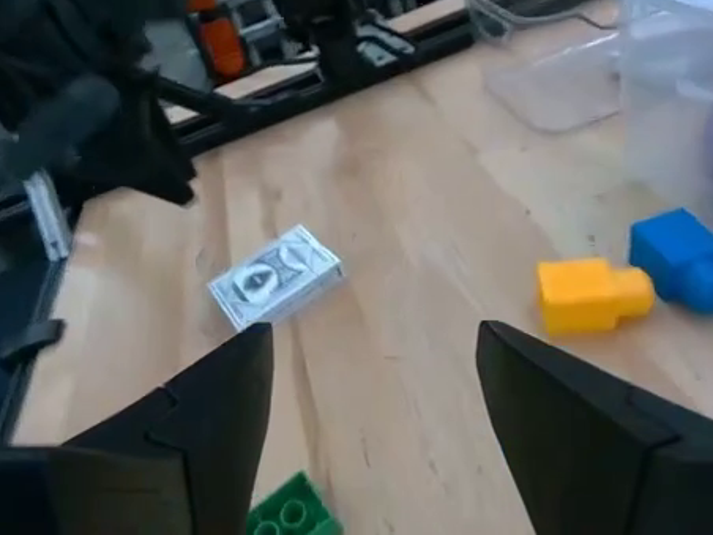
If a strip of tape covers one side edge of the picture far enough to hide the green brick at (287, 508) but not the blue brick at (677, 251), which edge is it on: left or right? left
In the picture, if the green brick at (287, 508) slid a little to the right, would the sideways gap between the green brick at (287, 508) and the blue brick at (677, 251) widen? no
